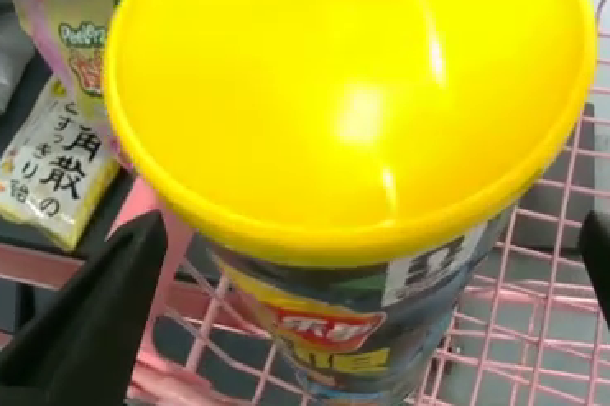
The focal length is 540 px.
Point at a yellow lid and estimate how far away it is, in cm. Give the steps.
Position in the image: (347, 89)
Edge pixels: (109, 109), (579, 109)
Apparent size = 579 - 109 = 470 px
Physical size: about 6.1 cm
Distance from the camera = focal length * physical size / apparent size = 540 * 6.1 / 470 = 7.0 cm
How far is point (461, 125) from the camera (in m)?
0.067
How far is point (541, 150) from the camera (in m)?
0.064
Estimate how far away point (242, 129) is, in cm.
7.0
